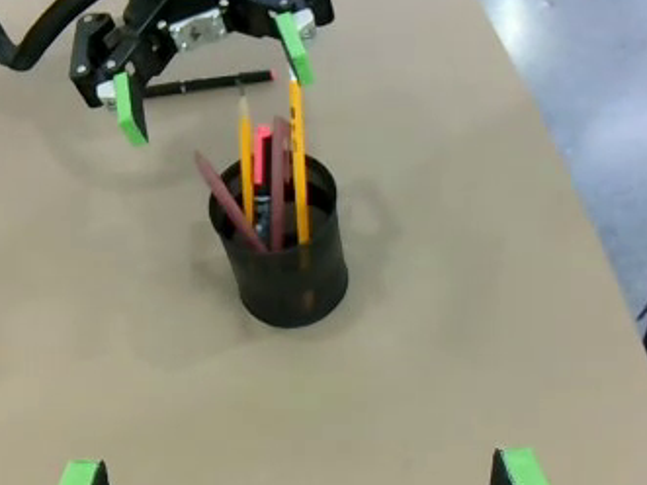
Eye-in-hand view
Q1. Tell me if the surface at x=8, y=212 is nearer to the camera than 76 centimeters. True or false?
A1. True

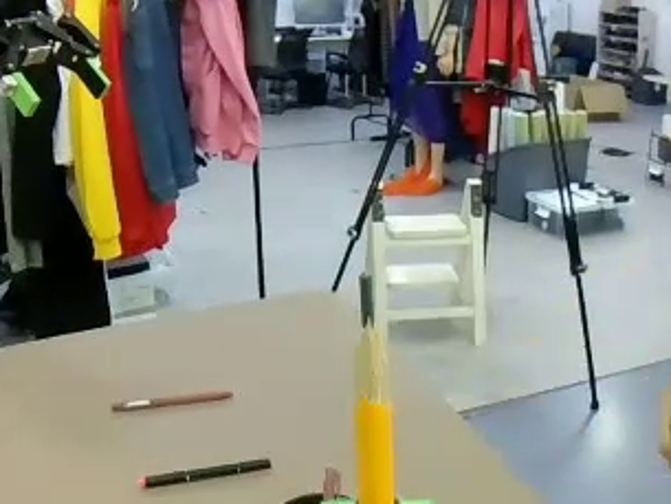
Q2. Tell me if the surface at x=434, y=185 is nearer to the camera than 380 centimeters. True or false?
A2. False

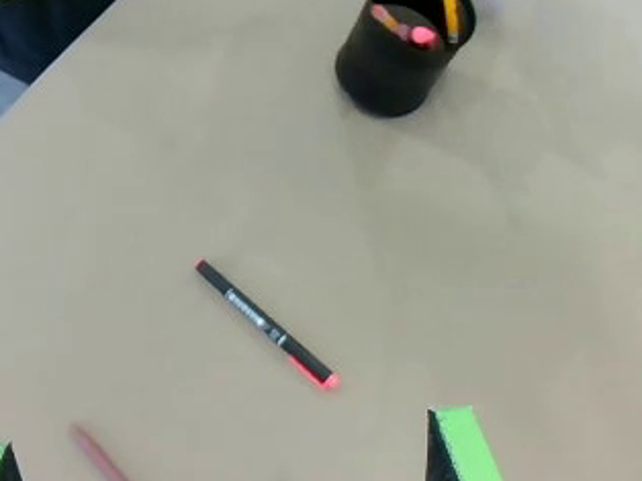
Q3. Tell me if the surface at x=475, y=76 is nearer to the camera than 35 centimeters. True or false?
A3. False

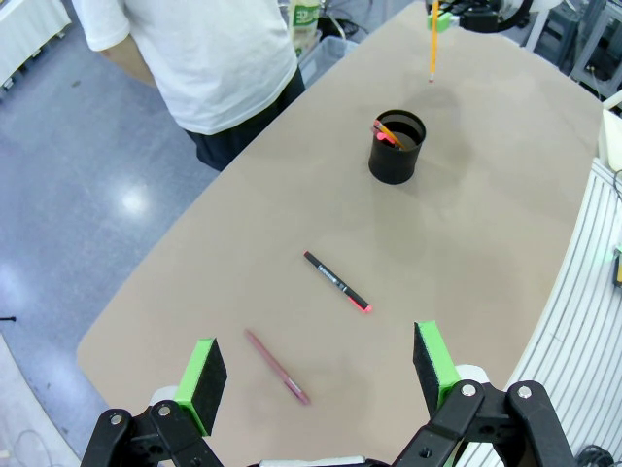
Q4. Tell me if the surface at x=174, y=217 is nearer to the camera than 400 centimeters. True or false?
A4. True

